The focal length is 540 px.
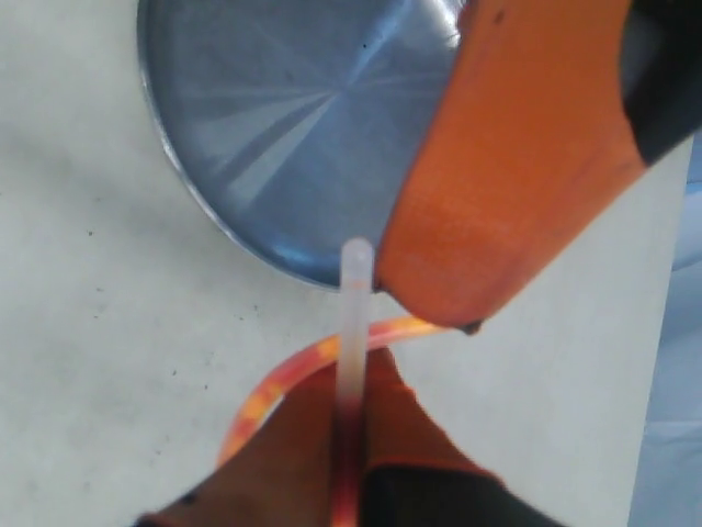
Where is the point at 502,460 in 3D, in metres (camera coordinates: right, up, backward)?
(0.112, -0.160, -0.398)

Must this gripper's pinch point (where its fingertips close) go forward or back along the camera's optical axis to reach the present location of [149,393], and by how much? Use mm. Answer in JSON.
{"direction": "forward", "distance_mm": 135}

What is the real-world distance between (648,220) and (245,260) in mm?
467

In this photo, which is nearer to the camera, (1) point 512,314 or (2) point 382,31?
(2) point 382,31

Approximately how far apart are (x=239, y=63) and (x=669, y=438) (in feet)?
2.265

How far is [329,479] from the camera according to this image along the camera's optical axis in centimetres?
7.0

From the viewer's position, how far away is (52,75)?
244 mm

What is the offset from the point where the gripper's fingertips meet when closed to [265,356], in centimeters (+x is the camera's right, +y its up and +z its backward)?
(-4.5, -3.0, -17.2)

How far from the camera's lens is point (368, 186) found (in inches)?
13.63

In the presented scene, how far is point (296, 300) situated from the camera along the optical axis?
308mm

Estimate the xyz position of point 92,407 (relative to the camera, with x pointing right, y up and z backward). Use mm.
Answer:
(-113, -73, -240)

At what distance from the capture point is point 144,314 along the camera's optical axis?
10.11 inches

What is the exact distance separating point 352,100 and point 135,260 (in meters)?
0.169

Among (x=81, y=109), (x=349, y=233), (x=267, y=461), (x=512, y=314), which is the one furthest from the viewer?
(x=512, y=314)

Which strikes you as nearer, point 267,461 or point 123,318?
point 267,461

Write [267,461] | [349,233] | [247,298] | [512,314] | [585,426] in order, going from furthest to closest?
[585,426] > [512,314] > [349,233] > [247,298] > [267,461]

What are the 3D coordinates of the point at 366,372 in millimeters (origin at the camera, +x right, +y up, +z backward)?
(3, -24, -98)

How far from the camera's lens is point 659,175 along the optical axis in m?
0.602

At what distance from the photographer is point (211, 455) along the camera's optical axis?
27.1 cm

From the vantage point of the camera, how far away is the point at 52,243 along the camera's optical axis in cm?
23.7

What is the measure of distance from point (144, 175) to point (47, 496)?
0.146 meters

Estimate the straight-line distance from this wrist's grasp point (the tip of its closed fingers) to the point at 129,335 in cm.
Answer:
16.7

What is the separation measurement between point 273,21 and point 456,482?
0.985 ft

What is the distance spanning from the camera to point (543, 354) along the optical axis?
44.1 centimetres

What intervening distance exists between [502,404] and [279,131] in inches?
10.18

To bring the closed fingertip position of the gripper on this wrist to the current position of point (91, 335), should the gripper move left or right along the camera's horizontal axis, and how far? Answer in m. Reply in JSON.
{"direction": "left", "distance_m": 0.114}

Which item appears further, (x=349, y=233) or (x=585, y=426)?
(x=585, y=426)
